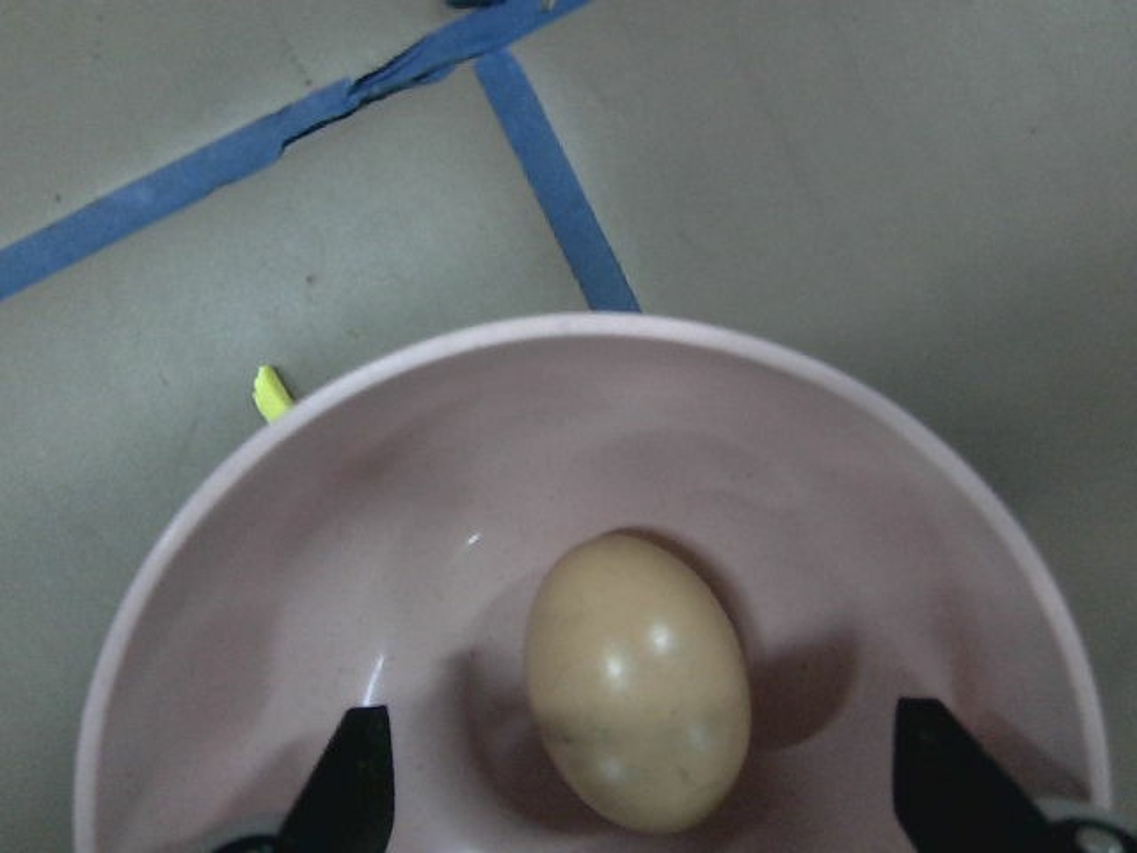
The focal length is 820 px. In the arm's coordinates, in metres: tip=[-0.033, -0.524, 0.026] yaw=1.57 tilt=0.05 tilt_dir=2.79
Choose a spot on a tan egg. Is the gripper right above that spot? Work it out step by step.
Tan egg: pixel (636, 681)
Going straight down, the gripper lands at: (636, 724)
Error right in the picture ≈ 0.000 m
Error up in the picture ≈ 0.011 m
Picture right, in the arm's axes = (cos(yaw), sin(yaw)) = (cos(1.57), sin(1.57)) = (0.001, 1.000)
Picture up, in the arm's axes = (-sin(yaw), cos(yaw)) = (-1.000, 0.001)
Move = error right · picture right + error up · picture up = 0.000 · (0.001, 1.000) + 0.011 · (-1.000, 0.001) = (-0.011, 0.000) m
Goal = tip + move = (-0.033, -0.524) + (-0.011, 0.000) = (-0.044, -0.524) m
Distance to move = √((-0.011)² + 0.000²) = 0.011 m
Lined up (within 0.02 m)? 0.011 < 0.02, so yes
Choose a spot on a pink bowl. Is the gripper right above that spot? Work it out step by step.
Pink bowl: pixel (318, 534)
Going straight down, the gripper lands at: (636, 724)
Error right in the picture ≈ -0.060 m
Error up in the picture ≈ 0.039 m
Picture right, in the arm's axes = (cos(yaw), sin(yaw)) = (cos(1.57), sin(1.57)) = (0.001, 1.000)
Picture up, in the arm's axes = (-sin(yaw), cos(yaw)) = (-1.000, 0.001)
Move = error right · picture right + error up · picture up = -0.060 · (0.001, 1.000) + 0.039 · (-1.000, 0.001) = (-0.039, -0.060) m
Goal = tip + move = (-0.033, -0.524) + (-0.039, -0.060) = (-0.072, -0.584) m
Distance to move = √((-0.039)² + (-0.060)²) = 0.072 m
Lined up (within 0.02 m)? 0.072 ≥ 0.02, so no
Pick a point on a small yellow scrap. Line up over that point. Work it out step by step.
Small yellow scrap: pixel (267, 393)
Going straight down, the gripper lands at: (636, 724)
Error right in the picture ≈ -0.079 m
Error up in the picture ≈ 0.065 m
Picture right, in the arm's axes = (cos(yaw), sin(yaw)) = (cos(1.57), sin(1.57)) = (0.001, 1.000)
Picture up, in the arm's axes = (-sin(yaw), cos(yaw)) = (-1.000, 0.001)
Move = error right · picture right + error up · picture up = -0.079 · (0.001, 1.000) + 0.065 · (-1.000, 0.001) = (-0.065, -0.079) m
Goal = tip + move = (-0.033, -0.524) + (-0.065, -0.079) = (-0.098, -0.603) m
Distance to move = √((-0.065)² + (-0.079)²) = 0.102 m
Lined up before moving (within 0.02 m)? 0.102 ≥ 0.02, so no
